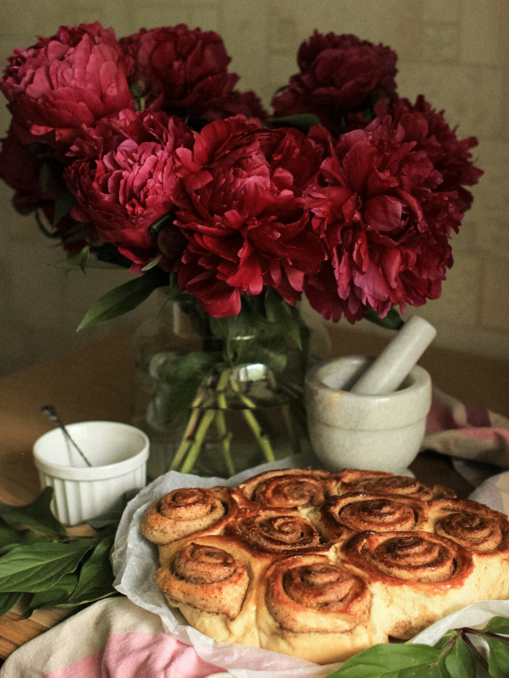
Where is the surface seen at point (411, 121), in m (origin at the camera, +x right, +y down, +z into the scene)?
(0.12, -0.17, 0.61)

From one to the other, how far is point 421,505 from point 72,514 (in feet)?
0.95

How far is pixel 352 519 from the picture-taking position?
1.81ft

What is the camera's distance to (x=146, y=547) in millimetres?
577

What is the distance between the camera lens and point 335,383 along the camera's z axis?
726 mm

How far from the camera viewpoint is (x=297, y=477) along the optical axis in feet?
2.02

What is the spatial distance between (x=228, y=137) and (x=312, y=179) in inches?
2.7

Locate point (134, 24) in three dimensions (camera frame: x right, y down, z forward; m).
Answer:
(-0.20, -0.52, 1.31)

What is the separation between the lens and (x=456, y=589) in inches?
19.3

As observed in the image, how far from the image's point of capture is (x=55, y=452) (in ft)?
2.32

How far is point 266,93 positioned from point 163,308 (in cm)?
58

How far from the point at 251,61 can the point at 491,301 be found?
51 cm

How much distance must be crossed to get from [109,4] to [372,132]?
2.95 feet

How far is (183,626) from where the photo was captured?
0.50 metres

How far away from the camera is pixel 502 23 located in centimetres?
98

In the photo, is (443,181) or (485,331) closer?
(443,181)

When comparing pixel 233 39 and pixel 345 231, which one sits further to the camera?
pixel 233 39

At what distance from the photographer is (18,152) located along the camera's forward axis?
712 millimetres

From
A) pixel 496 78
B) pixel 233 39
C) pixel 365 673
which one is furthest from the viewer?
pixel 233 39

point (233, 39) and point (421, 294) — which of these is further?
point (233, 39)

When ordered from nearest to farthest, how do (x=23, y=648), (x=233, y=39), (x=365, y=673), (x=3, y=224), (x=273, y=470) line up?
(x=365, y=673), (x=23, y=648), (x=273, y=470), (x=233, y=39), (x=3, y=224)

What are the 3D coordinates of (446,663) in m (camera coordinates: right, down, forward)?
(0.11, 0.19, 0.46)

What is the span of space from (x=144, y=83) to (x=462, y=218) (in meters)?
0.28
